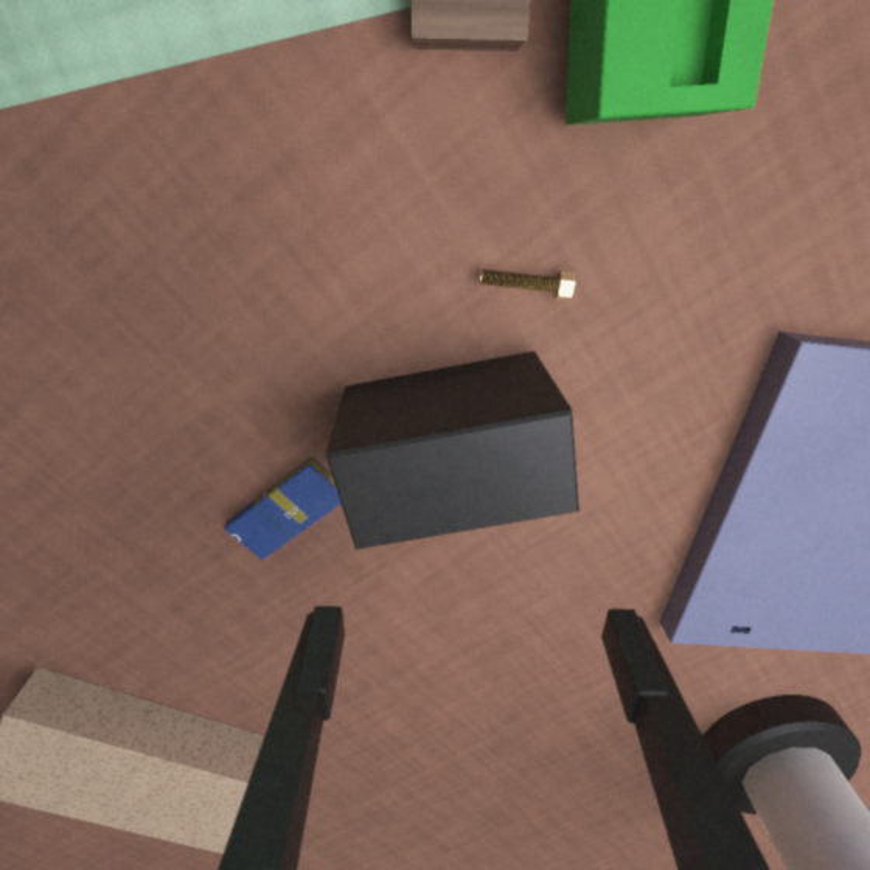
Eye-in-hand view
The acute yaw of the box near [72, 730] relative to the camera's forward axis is 56 deg.
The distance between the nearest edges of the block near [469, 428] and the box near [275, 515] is 15 millimetres.
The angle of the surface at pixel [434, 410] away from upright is 0 deg.
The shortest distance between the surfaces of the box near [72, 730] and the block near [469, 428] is 194 millimetres.
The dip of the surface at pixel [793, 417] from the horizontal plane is 0 deg.
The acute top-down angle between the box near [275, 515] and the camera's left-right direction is 38 deg.
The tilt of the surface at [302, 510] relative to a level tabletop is 0 deg.
